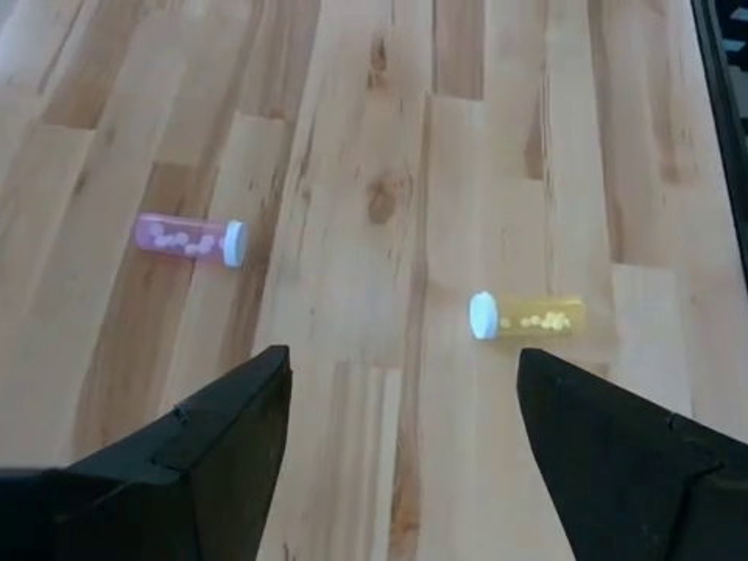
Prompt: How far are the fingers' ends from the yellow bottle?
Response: 207 mm

